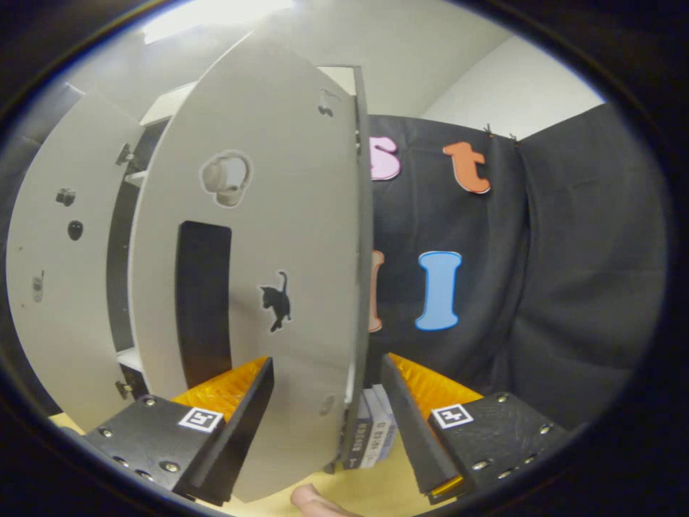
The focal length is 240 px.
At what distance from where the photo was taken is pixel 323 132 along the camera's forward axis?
271 mm

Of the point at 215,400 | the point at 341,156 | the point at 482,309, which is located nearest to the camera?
the point at 215,400

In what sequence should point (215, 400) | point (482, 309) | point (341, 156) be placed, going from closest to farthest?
point (215, 400), point (341, 156), point (482, 309)

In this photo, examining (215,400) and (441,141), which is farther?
(441,141)

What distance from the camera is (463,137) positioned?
78.6 cm

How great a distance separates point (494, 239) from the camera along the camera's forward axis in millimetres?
747

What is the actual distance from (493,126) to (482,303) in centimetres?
112.1

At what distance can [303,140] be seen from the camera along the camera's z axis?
24.4 centimetres

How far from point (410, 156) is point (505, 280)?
0.658 meters

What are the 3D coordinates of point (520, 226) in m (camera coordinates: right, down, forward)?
(0.718, -0.150, 0.724)

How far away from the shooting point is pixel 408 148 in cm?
80.5

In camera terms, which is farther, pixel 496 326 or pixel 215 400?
pixel 496 326

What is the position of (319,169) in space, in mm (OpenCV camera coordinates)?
(-30, -125, 265)

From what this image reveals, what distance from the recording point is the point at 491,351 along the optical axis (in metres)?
0.749

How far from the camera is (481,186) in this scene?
2.493ft

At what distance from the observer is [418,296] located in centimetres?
77.4

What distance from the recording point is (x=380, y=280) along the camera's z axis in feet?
2.561

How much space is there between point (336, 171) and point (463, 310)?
0.735 meters

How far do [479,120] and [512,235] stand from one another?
949 mm

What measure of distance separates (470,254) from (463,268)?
0.063m

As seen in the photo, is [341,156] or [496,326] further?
[496,326]

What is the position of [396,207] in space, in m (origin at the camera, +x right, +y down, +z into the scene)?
(0.189, -0.209, 0.793)

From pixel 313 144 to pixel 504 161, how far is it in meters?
0.943
